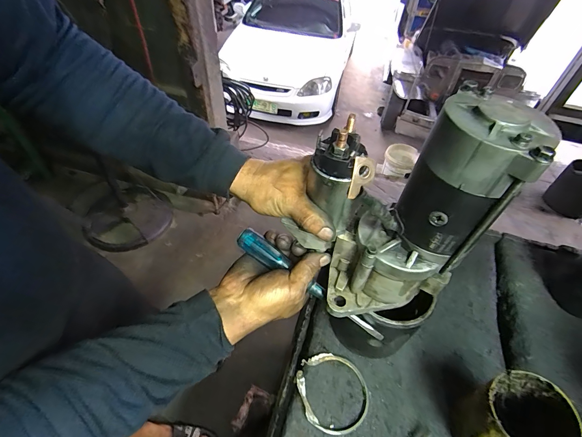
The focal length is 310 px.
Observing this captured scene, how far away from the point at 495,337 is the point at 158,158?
0.50 metres

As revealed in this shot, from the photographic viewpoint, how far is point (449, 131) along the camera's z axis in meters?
0.22

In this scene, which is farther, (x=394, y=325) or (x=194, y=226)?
(x=194, y=226)

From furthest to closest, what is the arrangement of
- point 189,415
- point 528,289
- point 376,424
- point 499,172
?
1. point 189,415
2. point 528,289
3. point 376,424
4. point 499,172

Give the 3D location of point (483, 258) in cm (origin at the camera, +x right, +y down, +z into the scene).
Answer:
(32.4, 6.7, 51.9)

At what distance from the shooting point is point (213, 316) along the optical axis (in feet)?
1.01

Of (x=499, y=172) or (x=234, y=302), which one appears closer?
(x=499, y=172)

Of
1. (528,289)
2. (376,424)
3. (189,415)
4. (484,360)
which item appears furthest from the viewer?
(189,415)

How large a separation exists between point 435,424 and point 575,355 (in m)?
0.22

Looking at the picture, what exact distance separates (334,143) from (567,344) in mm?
446

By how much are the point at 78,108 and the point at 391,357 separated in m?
0.47

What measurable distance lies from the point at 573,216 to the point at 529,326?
186.6cm

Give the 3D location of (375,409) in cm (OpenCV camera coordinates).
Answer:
(10.4, 23.5, 37.9)

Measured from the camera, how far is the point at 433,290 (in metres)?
0.31

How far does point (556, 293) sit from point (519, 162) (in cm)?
40.1

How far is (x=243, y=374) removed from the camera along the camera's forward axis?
1.09m

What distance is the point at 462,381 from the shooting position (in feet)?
1.30

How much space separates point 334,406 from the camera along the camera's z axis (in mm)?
379

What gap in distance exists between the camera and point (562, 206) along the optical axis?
5.876 ft

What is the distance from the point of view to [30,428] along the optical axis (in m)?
0.23

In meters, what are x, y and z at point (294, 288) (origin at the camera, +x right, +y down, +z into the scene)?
(0.004, 0.074, 0.326)

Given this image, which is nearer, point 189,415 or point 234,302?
point 234,302

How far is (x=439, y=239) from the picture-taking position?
272 millimetres
